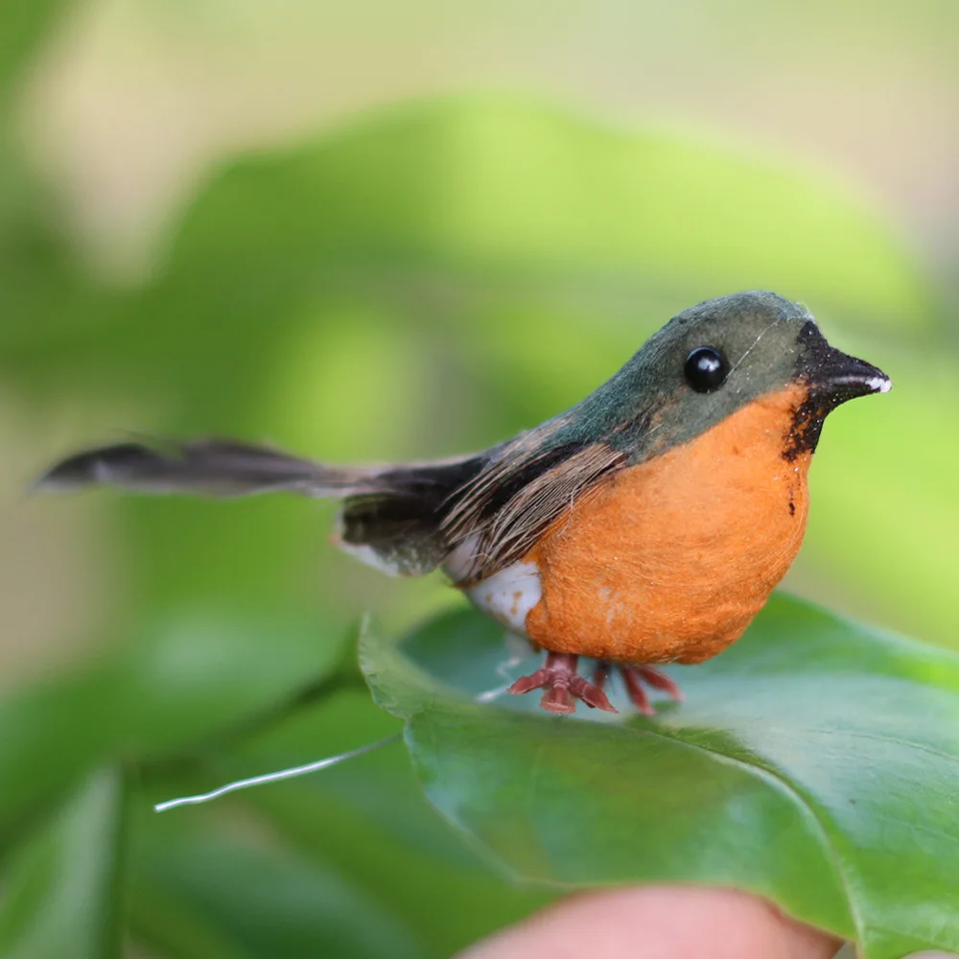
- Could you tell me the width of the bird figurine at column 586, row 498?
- 2.8 centimeters
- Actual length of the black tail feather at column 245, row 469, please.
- 4.0 centimeters
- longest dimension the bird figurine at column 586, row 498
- 7.9 centimeters
